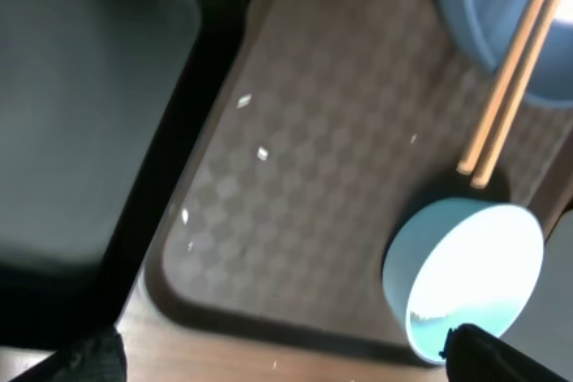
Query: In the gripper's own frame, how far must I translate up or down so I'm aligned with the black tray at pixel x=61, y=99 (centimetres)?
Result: up by 2.8 centimeters
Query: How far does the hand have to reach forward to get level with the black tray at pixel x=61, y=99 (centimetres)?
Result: 12.2 centimeters
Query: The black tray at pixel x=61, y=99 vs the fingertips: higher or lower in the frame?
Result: higher
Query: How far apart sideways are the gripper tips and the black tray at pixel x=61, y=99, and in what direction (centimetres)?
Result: left by 10.1 centimeters
